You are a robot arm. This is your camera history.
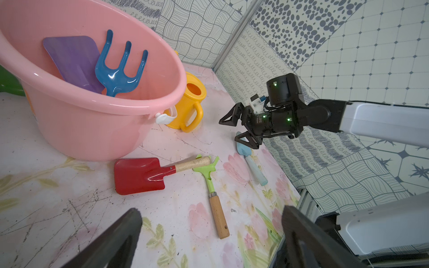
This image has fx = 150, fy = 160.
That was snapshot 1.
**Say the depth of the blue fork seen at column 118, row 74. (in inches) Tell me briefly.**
Around 11.0 in.

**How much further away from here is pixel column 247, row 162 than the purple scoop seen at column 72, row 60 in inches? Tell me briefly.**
By about 11.3 in.

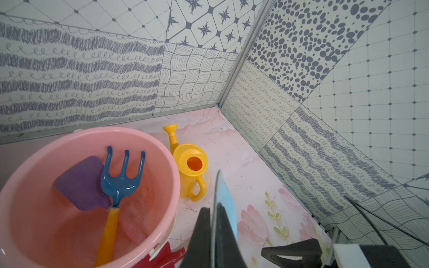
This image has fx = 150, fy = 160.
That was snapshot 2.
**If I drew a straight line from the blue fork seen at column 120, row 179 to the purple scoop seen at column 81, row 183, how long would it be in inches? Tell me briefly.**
That's roughly 2.5 in.

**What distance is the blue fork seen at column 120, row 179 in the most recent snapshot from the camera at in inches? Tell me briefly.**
Somewhere near 12.0 in.

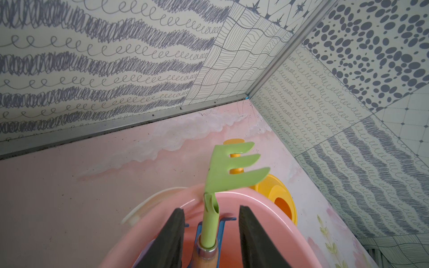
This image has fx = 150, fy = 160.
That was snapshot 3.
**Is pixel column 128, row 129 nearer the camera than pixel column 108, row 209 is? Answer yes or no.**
No

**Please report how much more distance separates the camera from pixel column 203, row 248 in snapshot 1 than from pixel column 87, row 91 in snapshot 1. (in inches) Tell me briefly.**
Pixel column 203, row 248 in snapshot 1 is farther by 6.0 in.

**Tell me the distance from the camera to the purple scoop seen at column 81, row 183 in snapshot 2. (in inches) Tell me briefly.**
The depth is 10.9 in.

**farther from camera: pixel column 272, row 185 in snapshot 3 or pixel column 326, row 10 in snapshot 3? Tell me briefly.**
Farther: pixel column 326, row 10 in snapshot 3

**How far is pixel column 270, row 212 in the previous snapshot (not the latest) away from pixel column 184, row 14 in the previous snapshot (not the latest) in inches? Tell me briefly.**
Estimated: 25.7 in.

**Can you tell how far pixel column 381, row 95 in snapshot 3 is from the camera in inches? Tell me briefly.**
It's about 17.7 in away.

